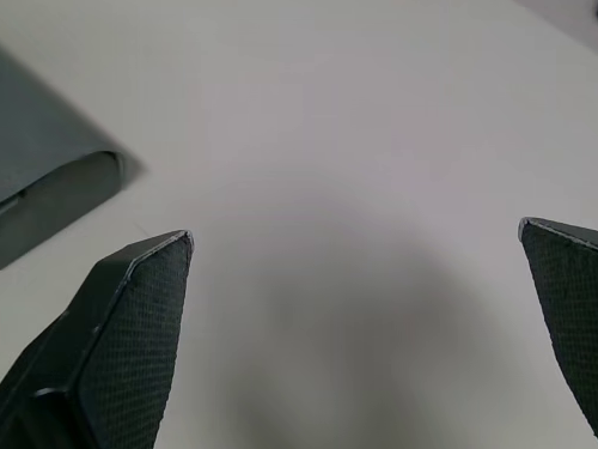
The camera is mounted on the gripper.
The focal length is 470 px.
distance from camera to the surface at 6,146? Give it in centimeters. Estimated at 17.6 cm.
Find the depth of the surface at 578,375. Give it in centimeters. Estimated at 8.0 cm.
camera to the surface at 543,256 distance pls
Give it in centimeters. Roughly 9.3 cm.
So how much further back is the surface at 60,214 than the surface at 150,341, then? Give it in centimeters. Something like 10.6 cm.
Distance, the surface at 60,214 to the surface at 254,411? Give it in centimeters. About 10.7 cm.
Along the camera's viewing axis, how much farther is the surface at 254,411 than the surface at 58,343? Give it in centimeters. Approximately 7.8 cm.
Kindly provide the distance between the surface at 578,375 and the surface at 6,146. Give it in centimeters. Around 19.2 cm, point to point.
